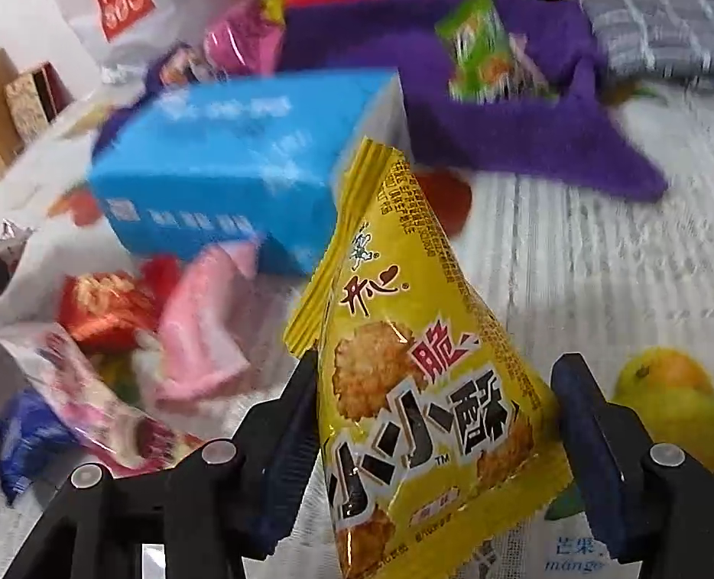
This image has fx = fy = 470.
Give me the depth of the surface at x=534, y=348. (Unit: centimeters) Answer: 16.2
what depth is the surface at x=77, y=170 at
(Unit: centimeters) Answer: 35.4
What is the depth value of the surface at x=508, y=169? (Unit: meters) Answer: 0.223
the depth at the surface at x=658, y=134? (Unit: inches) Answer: 8.7
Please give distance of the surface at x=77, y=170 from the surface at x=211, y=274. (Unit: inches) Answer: 10.6
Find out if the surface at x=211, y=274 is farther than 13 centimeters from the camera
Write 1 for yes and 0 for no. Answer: 1
